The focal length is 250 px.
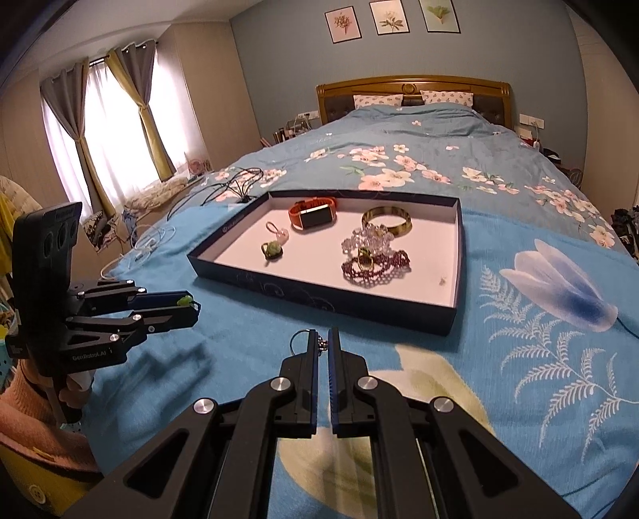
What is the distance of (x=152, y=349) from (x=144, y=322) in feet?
0.302

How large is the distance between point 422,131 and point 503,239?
1258 millimetres

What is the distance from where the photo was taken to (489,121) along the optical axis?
51.64 inches

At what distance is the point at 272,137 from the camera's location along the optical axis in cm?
258.9

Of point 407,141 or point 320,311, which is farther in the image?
point 407,141

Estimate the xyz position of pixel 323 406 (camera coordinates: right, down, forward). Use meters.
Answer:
(0.002, 0.088, 0.149)

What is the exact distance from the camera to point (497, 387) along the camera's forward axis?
0.121 meters

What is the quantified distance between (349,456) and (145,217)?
2.321 m

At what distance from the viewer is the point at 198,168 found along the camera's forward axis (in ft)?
7.316

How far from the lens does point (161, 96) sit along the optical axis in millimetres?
1649

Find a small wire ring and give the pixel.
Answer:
(298, 340)

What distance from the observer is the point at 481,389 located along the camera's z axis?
0.124 metres

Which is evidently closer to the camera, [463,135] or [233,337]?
[233,337]

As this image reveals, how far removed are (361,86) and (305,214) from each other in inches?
85.77

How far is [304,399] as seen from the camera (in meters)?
0.074

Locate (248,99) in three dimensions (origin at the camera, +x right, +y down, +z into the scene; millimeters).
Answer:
(-867, -2121, 2285)

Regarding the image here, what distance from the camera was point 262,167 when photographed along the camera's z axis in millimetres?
1080

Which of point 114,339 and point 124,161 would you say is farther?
point 124,161
